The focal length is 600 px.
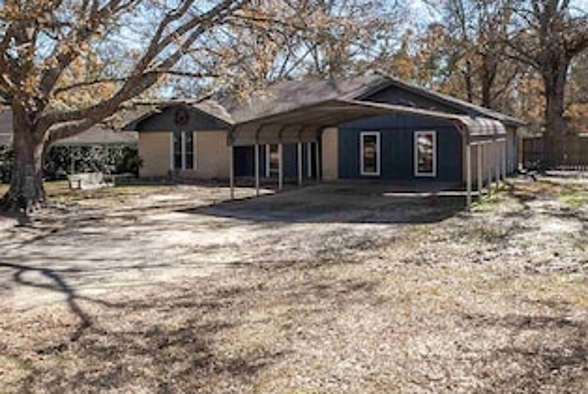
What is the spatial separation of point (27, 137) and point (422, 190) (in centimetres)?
1105

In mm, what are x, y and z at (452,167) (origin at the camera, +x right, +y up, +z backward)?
(5213, 1006, -20159)

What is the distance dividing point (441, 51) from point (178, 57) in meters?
18.7

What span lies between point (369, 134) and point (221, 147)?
6102 millimetres

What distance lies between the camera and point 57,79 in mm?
12663

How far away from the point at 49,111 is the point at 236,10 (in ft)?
18.2

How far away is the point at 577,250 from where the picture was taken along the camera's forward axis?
8.85m

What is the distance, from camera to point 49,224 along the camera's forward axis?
12.5 meters

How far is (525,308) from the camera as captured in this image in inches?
235

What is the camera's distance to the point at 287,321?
5.56m

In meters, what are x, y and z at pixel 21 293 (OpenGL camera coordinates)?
(-3.12, -1.09, -6.76)

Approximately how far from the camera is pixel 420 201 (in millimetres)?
15150

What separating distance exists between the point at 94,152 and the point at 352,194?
13827mm

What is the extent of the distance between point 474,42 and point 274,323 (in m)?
26.9

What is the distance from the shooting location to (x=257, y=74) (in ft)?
45.3

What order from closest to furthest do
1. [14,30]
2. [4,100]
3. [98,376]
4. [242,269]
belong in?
[98,376] → [242,269] → [14,30] → [4,100]

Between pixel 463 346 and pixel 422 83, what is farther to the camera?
pixel 422 83

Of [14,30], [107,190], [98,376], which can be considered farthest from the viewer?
[107,190]

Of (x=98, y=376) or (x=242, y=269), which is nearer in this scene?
(x=98, y=376)

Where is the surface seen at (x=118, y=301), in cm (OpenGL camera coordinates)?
(-189, -110, -640)

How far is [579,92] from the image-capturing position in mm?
43156

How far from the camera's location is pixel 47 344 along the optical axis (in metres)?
5.00

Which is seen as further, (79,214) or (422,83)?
(422,83)
